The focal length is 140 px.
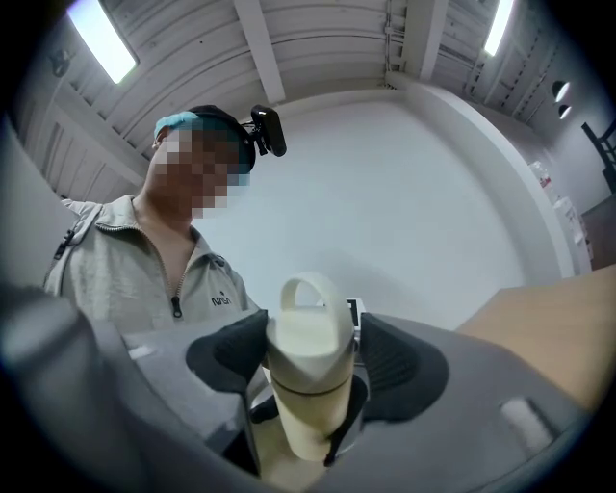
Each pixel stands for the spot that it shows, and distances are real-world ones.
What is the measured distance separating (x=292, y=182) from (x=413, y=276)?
0.785 metres

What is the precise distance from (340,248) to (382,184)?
1.430ft

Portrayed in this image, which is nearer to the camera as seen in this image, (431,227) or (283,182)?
(431,227)

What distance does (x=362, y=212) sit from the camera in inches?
27.07

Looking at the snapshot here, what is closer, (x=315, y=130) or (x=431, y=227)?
(x=431, y=227)

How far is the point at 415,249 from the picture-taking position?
0.597 metres

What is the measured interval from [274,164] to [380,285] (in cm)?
91.4

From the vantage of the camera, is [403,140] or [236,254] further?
[403,140]

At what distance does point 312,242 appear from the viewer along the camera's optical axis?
2.212 ft

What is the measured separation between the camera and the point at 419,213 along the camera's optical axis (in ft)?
2.120

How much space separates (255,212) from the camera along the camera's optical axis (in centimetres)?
77.0

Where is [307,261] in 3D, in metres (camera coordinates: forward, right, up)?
(0.649, -0.016, -0.097)

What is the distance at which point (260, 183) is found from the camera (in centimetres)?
83.2

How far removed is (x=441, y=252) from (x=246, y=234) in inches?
39.09

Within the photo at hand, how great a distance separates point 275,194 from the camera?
0.788 m

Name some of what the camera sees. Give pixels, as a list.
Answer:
- lid [310,332]

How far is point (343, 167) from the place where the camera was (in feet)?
2.586

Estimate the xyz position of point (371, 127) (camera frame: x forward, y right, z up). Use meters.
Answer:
(0.885, 0.446, 0.837)
